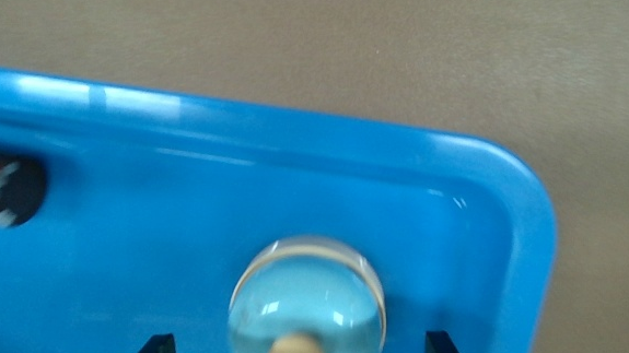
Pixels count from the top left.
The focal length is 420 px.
Going by the hand-eye camera, the hand must shift toward the bell near (309, 321) up.
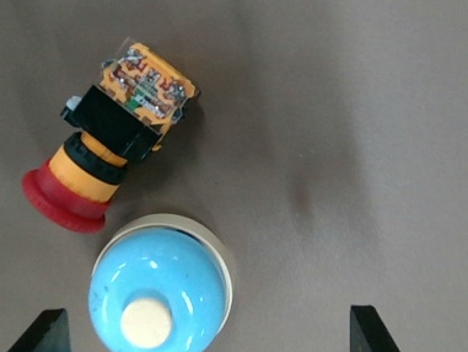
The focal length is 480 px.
Going by the hand-eye camera, the hand must shift toward the red-capped push button near (109, 153) up.
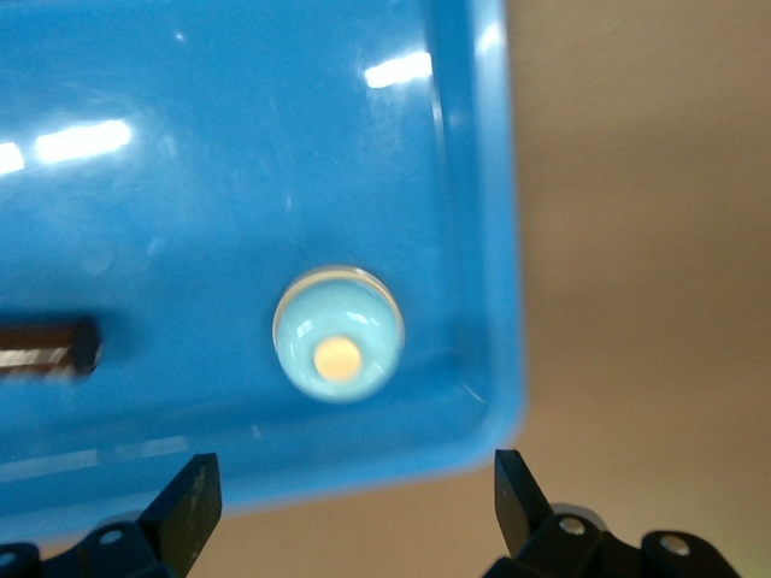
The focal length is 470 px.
Going by the hand-eye camera, the hand must shift toward the bell near (337, 335) up.
